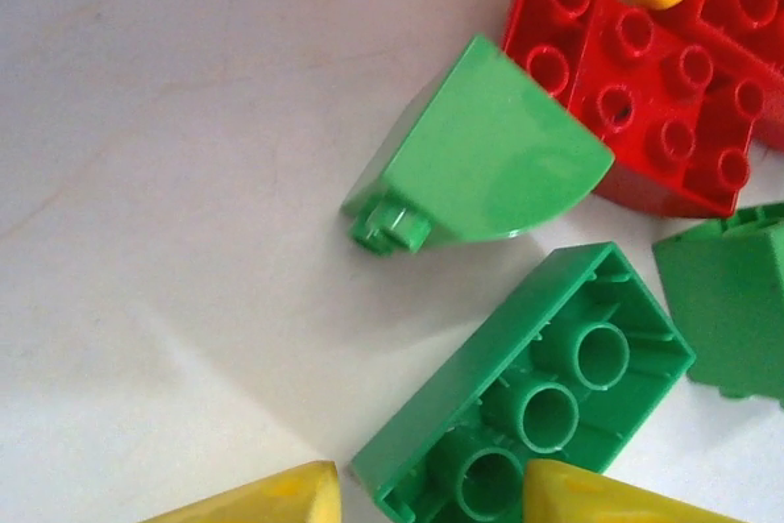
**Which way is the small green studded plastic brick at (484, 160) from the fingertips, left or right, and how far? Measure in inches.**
right by 0.3 inches

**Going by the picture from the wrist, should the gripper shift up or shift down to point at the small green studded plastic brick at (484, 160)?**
up

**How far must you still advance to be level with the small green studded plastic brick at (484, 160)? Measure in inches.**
~0.5 inches

